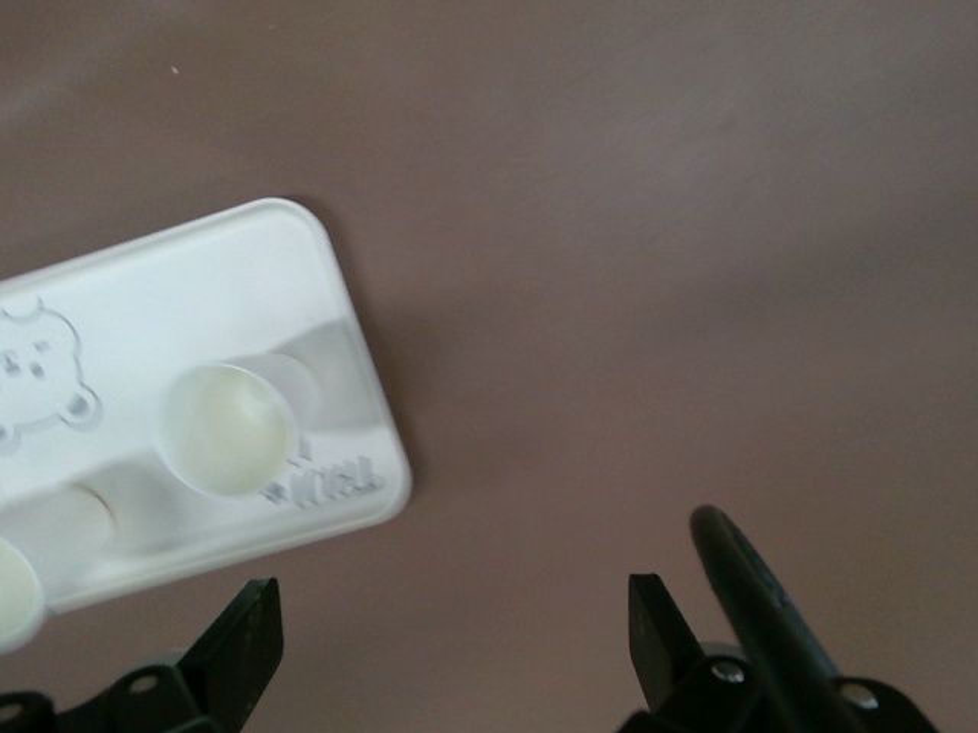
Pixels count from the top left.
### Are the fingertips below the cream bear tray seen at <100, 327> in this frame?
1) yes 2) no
1)

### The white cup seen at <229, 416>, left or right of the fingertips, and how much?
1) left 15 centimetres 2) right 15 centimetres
1)

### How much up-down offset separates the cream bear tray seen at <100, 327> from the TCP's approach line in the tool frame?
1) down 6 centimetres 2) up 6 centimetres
2)

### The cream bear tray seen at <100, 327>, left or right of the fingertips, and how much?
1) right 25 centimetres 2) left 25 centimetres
2)

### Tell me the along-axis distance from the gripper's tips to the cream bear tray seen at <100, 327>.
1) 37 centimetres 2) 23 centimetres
2)

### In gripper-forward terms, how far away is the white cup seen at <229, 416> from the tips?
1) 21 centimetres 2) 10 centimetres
1)

